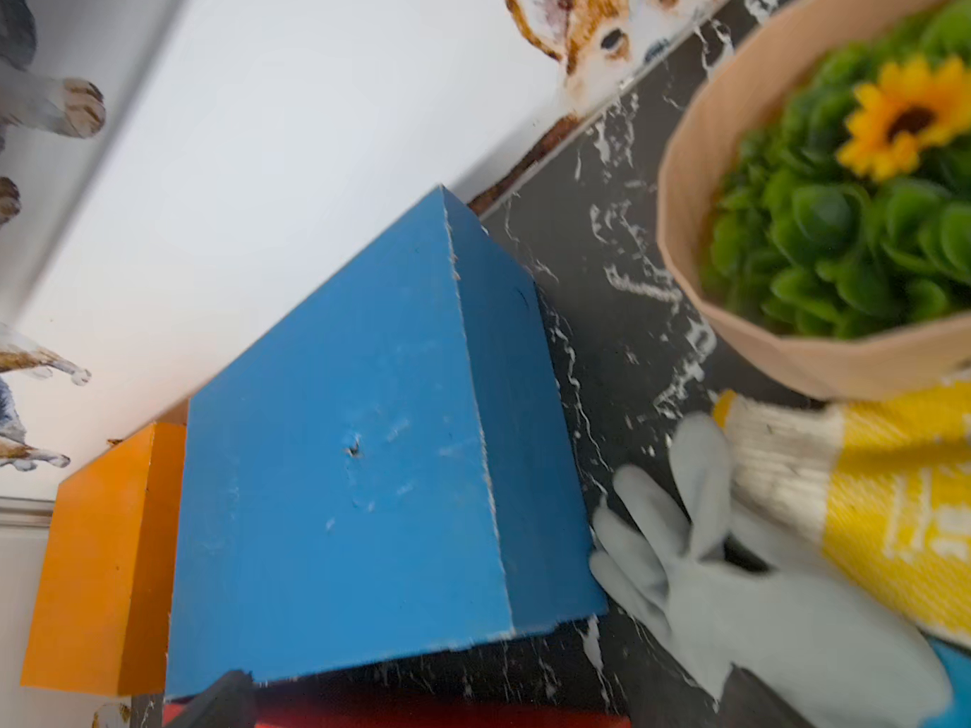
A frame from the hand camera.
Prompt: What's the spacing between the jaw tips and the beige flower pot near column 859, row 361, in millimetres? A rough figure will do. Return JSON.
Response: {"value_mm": 151}

